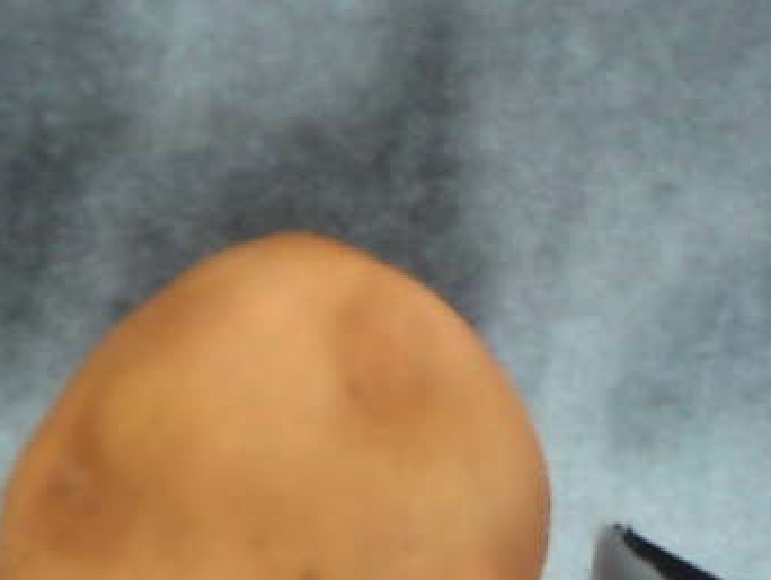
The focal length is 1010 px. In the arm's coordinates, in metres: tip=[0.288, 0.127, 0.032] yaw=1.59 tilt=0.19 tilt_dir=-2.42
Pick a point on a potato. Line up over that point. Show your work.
Potato: pixel (258, 558)
Going straight down, the gripper lands at: (262, 545)
Offset right in the picture ≈ 0.003 m
Offset up in the picture ≈ 0.012 m
Picture right, in the arm's axes = (cos(yaw), sin(yaw)) = (cos(1.59), sin(1.59)) = (-0.019, 1.000)
Picture up, in the arm's axes = (-sin(yaw), cos(yaw)) = (-1.000, -0.019)
Move = offset right × picture right + offset up × picture up = 0.003 × (-0.019, 1.000) + 0.012 × (-1.000, -0.019) = (-0.012, 0.003) m
Target = tip + move = (0.288, 0.127) + (-0.012, 0.003) = (0.276, 0.130) m
Length of the move = √((-0.012)² + 0.003²) = 0.012 m
Lined up to begin with (within 0.02 m)? 0.012 < 0.02, so yes
